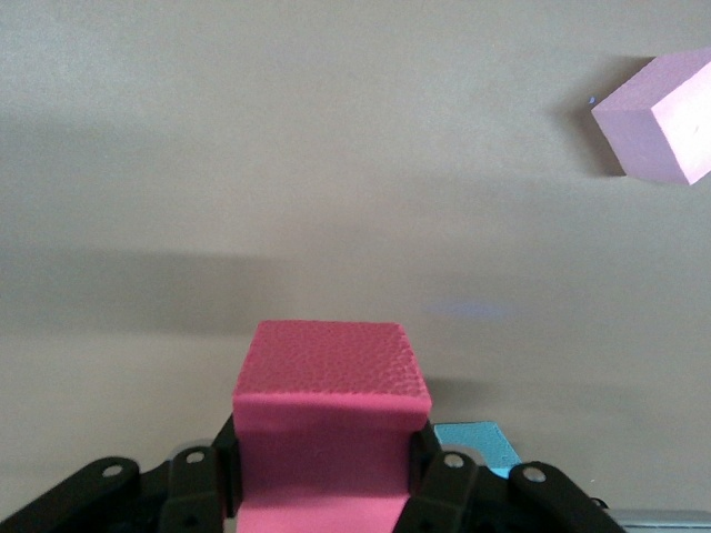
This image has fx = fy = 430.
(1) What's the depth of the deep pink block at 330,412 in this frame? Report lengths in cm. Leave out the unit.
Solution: 12.6
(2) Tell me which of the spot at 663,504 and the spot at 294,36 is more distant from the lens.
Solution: spot at 663,504
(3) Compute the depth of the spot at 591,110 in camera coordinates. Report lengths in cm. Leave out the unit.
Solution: 31.7
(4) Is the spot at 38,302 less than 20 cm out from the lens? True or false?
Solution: False.
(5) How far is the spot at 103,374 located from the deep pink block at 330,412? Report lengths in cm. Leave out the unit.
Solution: 28.9
